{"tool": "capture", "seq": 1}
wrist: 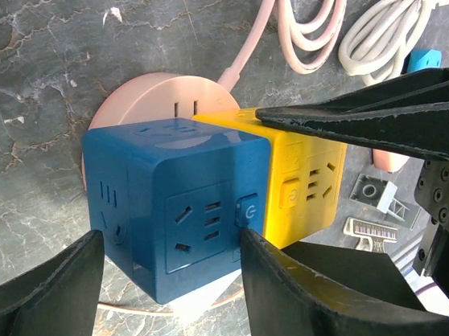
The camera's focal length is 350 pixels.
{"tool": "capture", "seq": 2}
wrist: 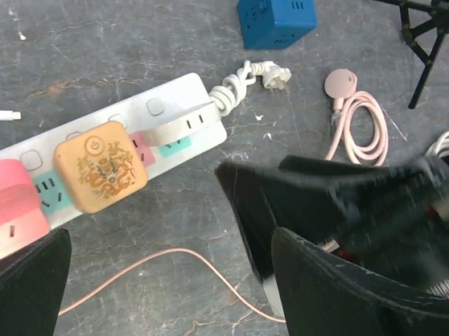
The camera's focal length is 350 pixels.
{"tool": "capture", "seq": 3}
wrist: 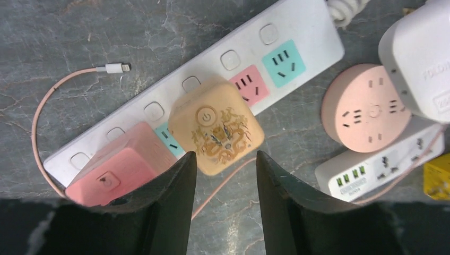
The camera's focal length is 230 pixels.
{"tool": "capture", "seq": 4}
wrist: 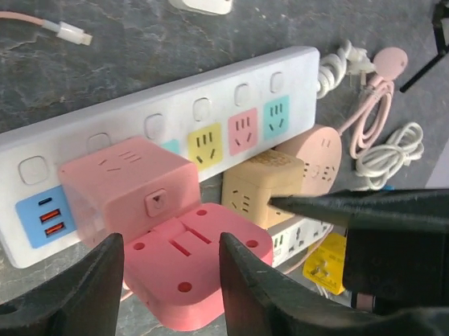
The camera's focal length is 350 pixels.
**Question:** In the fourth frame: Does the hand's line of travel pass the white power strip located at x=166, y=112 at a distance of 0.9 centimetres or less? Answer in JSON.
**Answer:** {"result": false}

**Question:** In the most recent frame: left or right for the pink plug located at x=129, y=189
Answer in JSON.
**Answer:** {"result": "left"}

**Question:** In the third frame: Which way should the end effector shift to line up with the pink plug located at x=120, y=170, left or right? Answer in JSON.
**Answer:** {"result": "left"}

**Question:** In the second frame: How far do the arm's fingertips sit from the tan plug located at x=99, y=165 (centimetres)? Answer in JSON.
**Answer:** {"result_cm": 12.6}

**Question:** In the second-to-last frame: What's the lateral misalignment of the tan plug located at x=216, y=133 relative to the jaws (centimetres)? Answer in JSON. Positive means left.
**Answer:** {"left_cm": 0.7}

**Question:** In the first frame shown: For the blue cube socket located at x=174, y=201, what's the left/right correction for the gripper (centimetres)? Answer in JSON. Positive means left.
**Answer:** {"left_cm": -0.2}

